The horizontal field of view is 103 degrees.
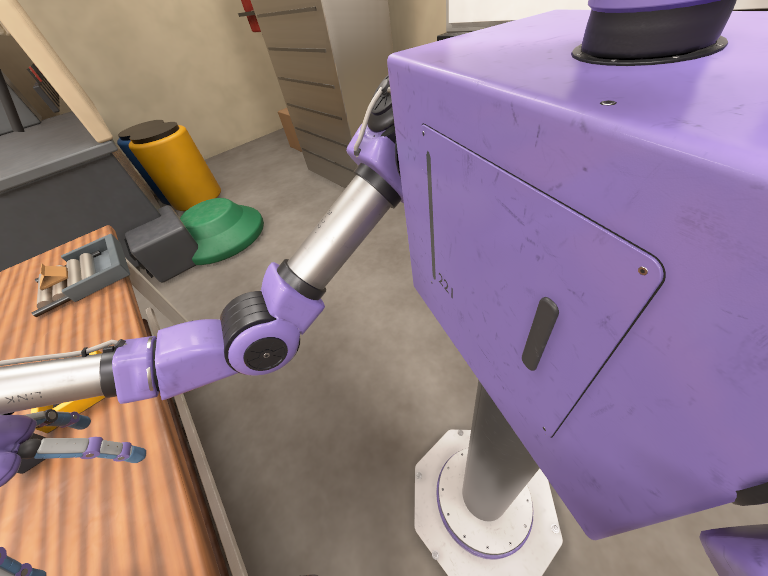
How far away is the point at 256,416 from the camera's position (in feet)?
5.124

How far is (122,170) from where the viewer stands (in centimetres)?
223.0

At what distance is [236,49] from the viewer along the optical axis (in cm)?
398.6

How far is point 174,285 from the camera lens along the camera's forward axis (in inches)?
95.52

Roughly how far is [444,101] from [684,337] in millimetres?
191

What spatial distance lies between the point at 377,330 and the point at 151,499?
50.28 inches

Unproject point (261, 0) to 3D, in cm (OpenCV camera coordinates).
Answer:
(-96.4, -226.2, 240.5)

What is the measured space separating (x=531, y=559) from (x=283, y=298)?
1.248m

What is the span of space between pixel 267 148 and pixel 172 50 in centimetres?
139.0

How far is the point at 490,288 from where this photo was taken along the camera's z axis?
0.811ft

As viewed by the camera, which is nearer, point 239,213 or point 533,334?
point 533,334

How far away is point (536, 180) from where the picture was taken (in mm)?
160

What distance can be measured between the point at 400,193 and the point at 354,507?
4.308 feet

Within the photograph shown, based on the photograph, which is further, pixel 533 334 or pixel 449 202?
pixel 449 202

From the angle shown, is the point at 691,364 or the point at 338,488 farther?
the point at 338,488

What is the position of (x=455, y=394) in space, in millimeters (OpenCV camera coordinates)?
(347, 517, 1484)

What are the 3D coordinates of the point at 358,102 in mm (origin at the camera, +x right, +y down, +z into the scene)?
(-200, -1457, 2400)

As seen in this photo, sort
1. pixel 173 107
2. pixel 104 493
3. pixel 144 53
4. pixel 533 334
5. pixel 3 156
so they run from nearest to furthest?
pixel 533 334
pixel 104 493
pixel 3 156
pixel 144 53
pixel 173 107

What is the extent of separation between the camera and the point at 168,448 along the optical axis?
71.0 cm

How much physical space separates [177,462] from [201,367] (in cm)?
46.6

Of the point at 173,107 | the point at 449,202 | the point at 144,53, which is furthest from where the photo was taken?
the point at 173,107

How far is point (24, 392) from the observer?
1.087 feet

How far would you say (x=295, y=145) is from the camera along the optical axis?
4002mm
